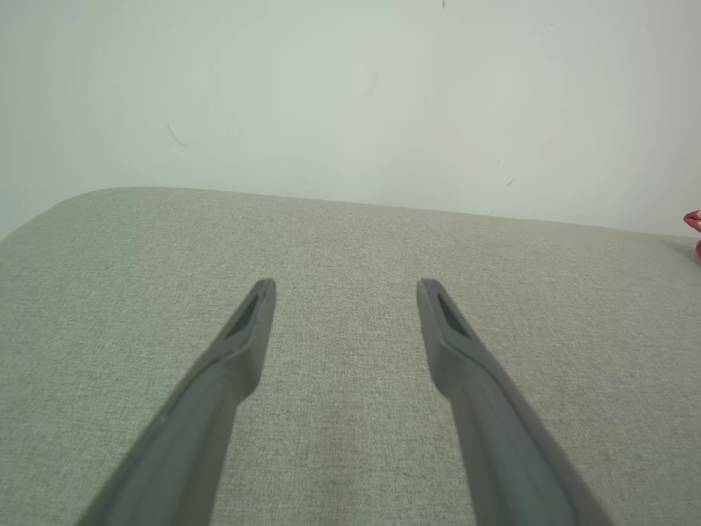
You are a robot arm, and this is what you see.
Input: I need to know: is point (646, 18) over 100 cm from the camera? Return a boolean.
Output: False
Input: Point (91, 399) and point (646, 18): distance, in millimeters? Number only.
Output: 760
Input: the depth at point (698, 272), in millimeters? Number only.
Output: 390
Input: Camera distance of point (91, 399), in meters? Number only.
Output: 0.189
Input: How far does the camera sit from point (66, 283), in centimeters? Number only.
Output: 26.0
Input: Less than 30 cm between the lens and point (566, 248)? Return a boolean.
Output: False
